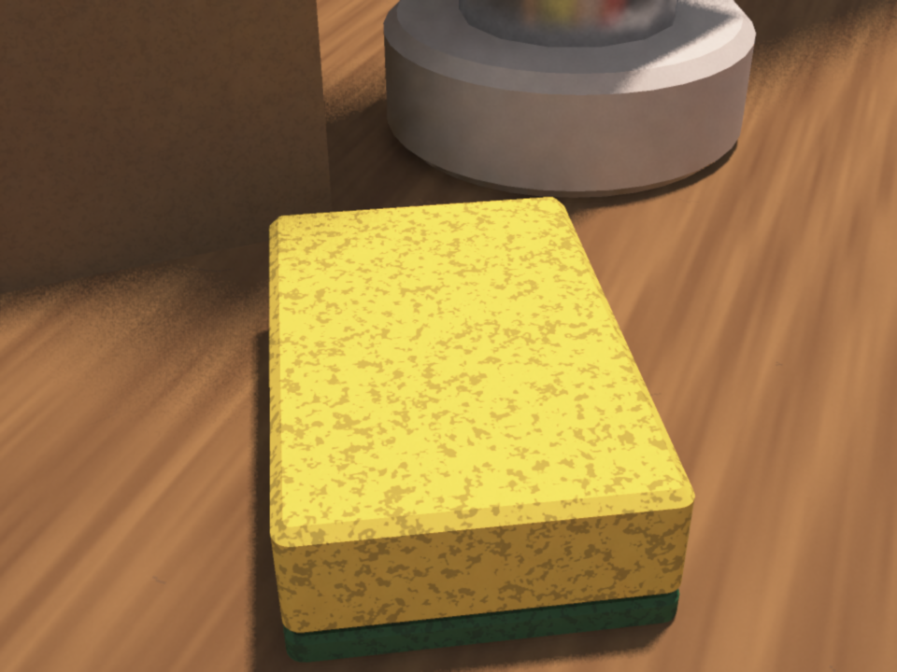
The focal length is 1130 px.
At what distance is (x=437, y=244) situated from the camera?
228mm

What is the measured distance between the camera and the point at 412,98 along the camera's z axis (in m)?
0.31

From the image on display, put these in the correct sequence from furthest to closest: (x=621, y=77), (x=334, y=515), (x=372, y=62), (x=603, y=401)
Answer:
(x=372, y=62)
(x=621, y=77)
(x=603, y=401)
(x=334, y=515)

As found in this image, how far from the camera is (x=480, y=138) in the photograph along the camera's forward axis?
0.976 ft

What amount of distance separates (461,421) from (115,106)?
0.12 meters

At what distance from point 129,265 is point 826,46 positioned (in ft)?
0.84

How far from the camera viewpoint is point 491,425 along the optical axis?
18.1 cm

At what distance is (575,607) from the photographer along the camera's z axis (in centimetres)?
17.9

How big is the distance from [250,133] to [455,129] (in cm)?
5.9

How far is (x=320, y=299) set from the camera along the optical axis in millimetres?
212

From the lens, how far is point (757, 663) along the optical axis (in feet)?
0.58

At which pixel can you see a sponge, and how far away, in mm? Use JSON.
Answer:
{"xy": [460, 436], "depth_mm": 179}

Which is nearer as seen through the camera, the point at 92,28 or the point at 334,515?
the point at 334,515

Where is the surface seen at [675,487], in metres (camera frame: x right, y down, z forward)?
(0.034, 0.023, 0.169)

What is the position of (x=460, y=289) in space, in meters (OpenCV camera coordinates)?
(0.002, -0.009, 0.214)

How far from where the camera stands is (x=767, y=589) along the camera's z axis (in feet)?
0.62

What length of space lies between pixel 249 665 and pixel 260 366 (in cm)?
8.0

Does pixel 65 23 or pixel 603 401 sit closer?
pixel 603 401
